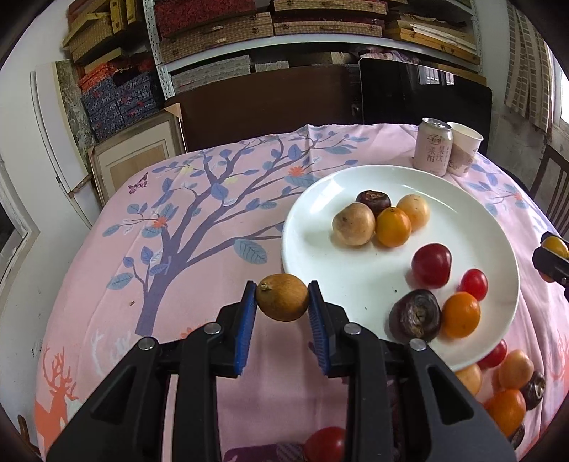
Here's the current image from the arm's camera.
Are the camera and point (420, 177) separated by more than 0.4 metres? No.
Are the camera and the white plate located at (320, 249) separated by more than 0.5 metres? No.
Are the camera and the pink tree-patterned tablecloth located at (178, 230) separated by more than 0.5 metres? No.
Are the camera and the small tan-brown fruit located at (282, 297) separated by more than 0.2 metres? No.
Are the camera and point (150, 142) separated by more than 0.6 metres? Yes.
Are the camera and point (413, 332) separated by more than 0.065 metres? Yes.
